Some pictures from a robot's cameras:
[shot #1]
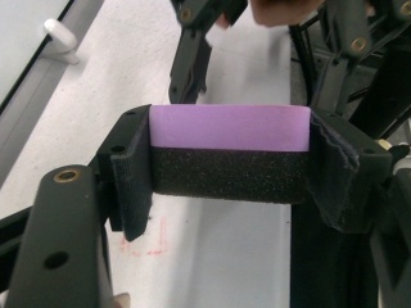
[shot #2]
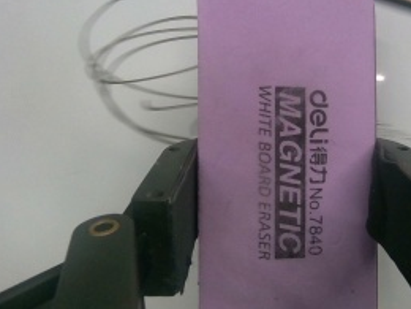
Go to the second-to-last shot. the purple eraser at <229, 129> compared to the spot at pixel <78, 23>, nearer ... purple eraser at <229, 129>
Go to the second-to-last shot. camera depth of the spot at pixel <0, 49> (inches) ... 6.7
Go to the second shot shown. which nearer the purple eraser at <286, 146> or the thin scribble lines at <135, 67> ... purple eraser
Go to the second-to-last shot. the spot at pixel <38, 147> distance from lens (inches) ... 7.4
